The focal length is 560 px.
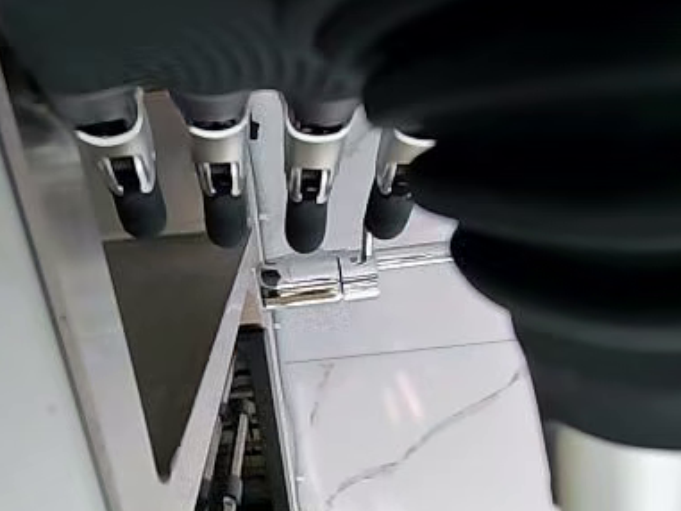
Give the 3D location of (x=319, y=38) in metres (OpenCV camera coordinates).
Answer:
(-0.003, -0.024, 0.068)

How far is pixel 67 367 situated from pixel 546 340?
0.067 metres

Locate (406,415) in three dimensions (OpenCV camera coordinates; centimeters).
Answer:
(8.1, 19.5, 66.7)

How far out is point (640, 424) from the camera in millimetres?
68

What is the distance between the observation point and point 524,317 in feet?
0.230

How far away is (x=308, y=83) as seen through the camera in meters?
0.079

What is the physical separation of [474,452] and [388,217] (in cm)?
58.1

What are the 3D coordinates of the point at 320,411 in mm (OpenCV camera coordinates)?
(-23, 190, 660)

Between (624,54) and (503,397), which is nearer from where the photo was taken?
(624,54)

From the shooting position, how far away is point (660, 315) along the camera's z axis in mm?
60

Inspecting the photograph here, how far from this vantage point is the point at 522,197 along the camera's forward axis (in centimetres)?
6.1

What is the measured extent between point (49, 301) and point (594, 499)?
0.274 ft

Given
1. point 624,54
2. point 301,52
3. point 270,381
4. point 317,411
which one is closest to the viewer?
point 624,54

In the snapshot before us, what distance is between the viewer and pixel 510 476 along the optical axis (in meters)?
0.694

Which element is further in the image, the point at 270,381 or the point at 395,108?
the point at 270,381

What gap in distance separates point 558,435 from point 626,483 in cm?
1.0

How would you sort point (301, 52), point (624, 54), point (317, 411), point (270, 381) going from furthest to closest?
point (317, 411), point (270, 381), point (301, 52), point (624, 54)

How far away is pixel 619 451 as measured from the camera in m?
0.072

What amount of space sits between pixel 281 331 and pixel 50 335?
563mm

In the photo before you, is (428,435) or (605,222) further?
(428,435)

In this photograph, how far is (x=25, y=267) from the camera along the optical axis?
0.242 ft

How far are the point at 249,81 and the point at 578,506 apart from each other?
0.079 meters

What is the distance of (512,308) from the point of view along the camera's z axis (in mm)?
71
